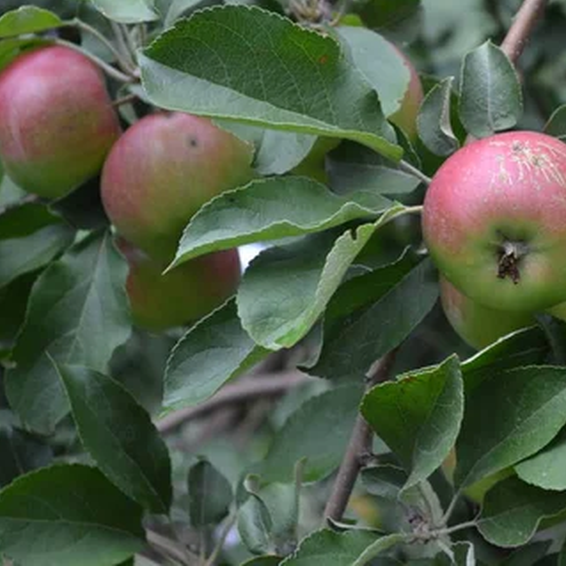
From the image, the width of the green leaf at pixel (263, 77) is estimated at 4.1 centimeters.
